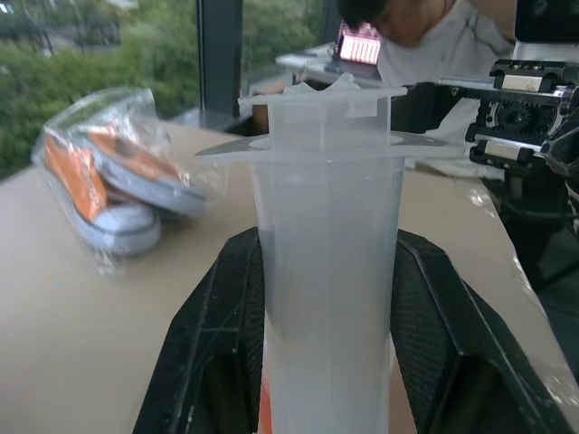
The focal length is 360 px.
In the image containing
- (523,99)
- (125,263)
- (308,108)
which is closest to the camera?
(308,108)

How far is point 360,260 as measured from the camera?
0.082 m

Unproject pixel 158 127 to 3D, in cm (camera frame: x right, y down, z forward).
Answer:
(-18.6, -13.0, 51.3)

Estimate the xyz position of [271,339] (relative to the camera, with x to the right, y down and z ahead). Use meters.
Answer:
(-0.004, 0.033, 0.097)

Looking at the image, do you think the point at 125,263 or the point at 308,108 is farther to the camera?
the point at 125,263

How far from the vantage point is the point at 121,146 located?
451mm

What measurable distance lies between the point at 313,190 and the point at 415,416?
0.166 feet

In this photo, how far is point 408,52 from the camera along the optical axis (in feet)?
3.075

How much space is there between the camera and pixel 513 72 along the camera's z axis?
0.574 feet

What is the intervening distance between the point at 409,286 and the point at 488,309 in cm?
1.8

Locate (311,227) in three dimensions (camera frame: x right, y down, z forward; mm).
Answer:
(5, 2, 82)

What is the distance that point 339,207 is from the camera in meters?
0.080

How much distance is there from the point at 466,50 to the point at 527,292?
0.681m

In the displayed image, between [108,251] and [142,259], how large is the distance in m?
0.037

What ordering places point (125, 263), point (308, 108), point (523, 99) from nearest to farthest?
1. point (308, 108)
2. point (523, 99)
3. point (125, 263)

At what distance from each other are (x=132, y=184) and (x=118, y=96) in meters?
0.186

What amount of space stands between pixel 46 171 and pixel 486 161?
530mm

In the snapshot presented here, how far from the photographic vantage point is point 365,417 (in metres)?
0.095

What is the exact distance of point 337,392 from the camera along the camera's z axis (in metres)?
0.095

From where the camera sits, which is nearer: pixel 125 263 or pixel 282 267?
pixel 282 267

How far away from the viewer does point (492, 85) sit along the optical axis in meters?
0.181

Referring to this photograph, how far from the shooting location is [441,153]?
77mm

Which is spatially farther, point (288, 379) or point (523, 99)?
point (523, 99)
